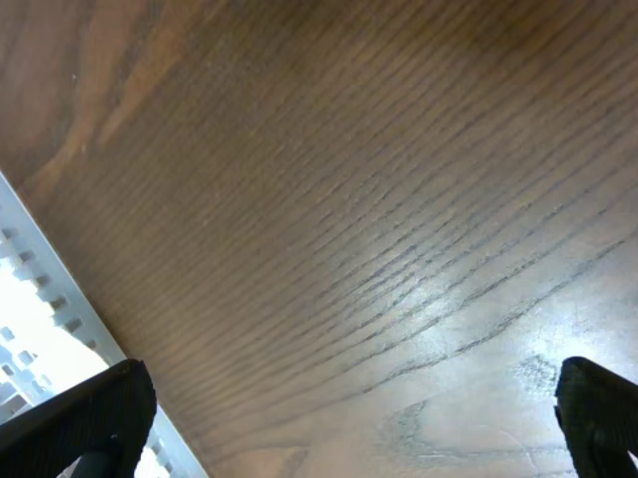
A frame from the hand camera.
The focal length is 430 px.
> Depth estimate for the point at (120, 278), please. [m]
0.226 m
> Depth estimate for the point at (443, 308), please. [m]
0.174 m
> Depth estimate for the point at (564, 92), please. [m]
0.132 m
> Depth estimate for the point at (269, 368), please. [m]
0.217 m
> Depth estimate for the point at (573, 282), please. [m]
0.153 m
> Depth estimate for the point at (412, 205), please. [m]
0.162 m
